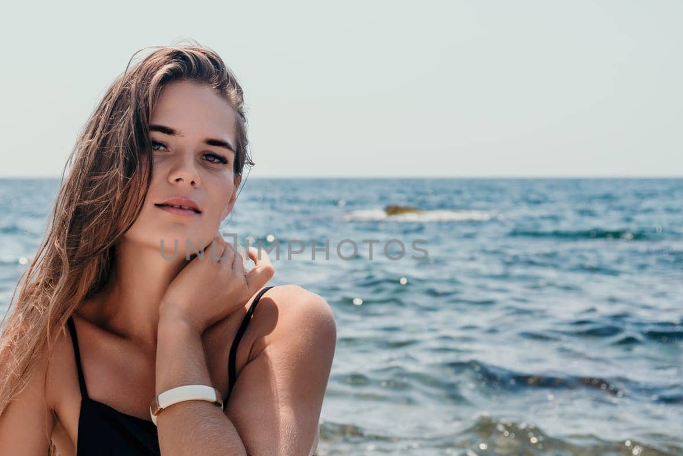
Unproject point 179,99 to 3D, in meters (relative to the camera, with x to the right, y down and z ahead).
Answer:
(-0.57, -0.45, 2.47)

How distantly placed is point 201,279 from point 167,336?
24 cm

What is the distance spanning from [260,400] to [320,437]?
15.5 ft

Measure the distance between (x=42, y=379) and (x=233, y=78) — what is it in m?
1.28

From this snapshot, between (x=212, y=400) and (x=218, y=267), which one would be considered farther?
(x=218, y=267)

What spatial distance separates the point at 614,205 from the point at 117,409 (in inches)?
2083

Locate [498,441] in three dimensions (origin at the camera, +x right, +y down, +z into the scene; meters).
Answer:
(1.44, 1.96, 6.59)

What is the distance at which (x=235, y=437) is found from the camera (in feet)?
6.65

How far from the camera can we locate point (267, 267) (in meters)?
2.60

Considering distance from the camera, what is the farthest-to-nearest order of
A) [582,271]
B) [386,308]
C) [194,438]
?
[582,271]
[386,308]
[194,438]

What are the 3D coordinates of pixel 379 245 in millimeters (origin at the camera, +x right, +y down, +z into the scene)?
(1273, 602, 24501)

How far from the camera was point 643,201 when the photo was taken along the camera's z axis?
57778 millimetres

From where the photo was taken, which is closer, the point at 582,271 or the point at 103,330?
the point at 103,330

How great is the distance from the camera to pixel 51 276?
97.2 inches

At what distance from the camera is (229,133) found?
261 cm

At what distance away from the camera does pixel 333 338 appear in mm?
2393

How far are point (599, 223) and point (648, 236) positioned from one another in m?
6.33

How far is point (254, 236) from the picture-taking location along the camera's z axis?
88.7 ft

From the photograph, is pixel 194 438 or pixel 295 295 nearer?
pixel 194 438

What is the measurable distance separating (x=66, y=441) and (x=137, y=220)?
2.69 feet

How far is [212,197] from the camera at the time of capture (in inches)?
97.4

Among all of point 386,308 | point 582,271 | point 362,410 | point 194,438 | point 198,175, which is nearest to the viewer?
point 194,438

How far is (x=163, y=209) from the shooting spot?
2405mm
